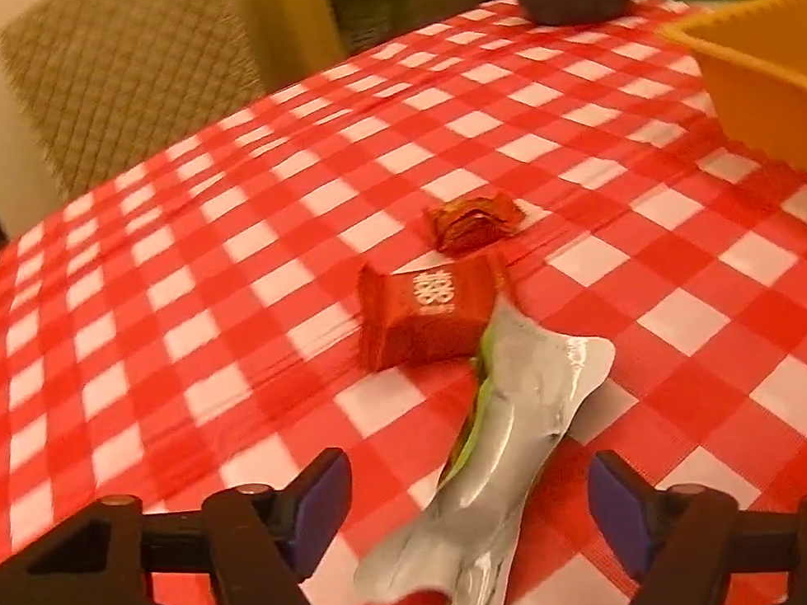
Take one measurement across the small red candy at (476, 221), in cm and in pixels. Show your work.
Physical size ≈ 4.5 cm
Edges: (434, 237), (520, 205)
Size in the image = sqrt((520 - 434)^2 + (237 - 205)^2) = 92 px
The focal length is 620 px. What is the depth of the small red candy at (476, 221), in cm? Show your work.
Depth = focal length * physical size / size in the image = 620 * 4.5 / 92 = 30.3 cm
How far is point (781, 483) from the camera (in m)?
0.174
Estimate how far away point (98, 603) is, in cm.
5.9
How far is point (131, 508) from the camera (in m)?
0.086
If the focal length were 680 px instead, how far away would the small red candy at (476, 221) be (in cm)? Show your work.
Depth = focal length * physical size / size in the image = 680 * 4.5 / 92 = 33.3 cm
